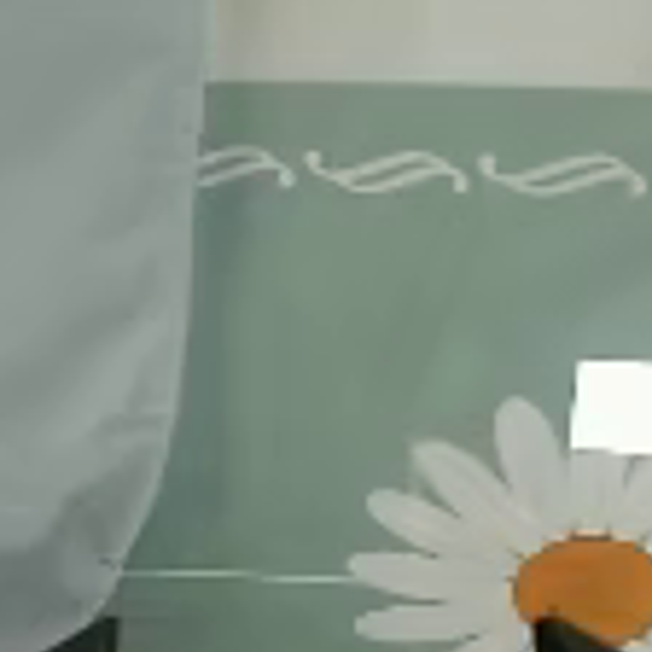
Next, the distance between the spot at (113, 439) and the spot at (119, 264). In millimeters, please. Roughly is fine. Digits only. 50
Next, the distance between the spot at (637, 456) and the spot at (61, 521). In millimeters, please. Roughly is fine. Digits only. 151
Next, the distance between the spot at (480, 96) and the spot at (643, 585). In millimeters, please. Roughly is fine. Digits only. 140
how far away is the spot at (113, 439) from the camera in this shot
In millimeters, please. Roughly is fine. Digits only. 340
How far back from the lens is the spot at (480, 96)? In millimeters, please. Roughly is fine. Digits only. 286
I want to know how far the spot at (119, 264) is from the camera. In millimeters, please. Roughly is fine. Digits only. 314
